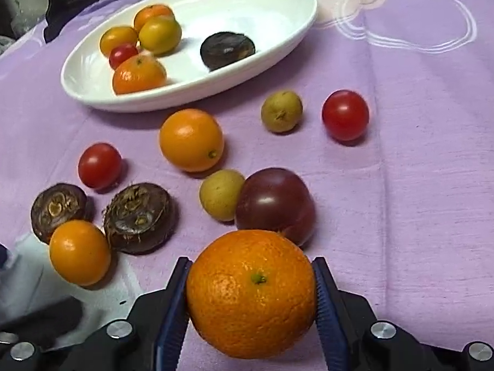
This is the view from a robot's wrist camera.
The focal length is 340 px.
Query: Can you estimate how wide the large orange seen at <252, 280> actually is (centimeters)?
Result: approximately 4.0 centimeters
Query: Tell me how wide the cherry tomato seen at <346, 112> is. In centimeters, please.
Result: approximately 2.8 centimeters
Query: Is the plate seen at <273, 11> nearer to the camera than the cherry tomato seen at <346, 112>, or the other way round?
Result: the cherry tomato
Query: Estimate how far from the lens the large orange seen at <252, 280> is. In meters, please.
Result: approximately 0.096 meters
